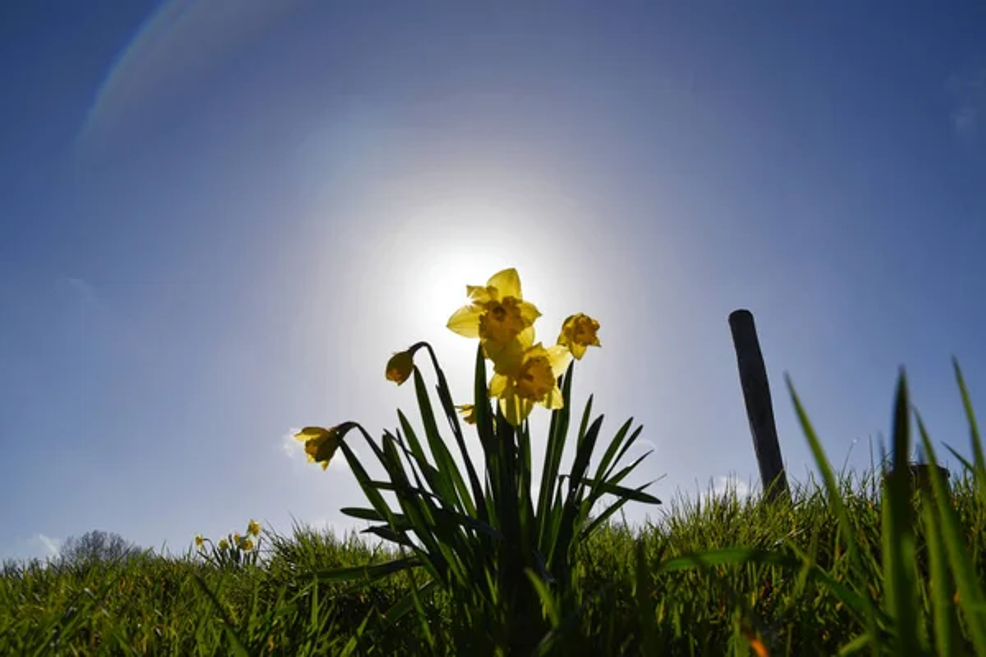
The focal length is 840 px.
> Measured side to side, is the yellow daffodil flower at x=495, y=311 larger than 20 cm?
nope
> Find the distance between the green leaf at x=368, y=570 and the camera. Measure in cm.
89.8 cm
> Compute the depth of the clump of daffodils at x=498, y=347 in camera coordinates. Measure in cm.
85.0 cm
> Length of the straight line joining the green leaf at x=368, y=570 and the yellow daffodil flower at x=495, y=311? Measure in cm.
30.9 cm
